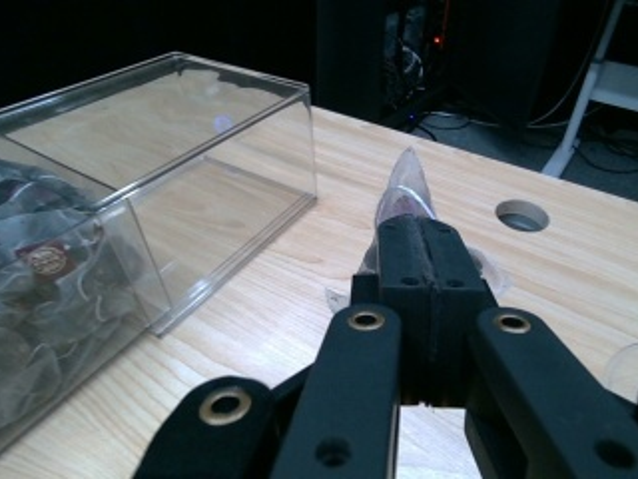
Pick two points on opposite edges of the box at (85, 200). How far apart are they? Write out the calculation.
Physical span: about 19.4 cm
Opposite edges: (19, 105), (174, 325)
Apparent span = sqrt((174 - 19)^2 + (325 - 105)^2) = 269 px
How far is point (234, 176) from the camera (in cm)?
30.1
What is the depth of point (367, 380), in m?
0.060
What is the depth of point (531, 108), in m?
1.536
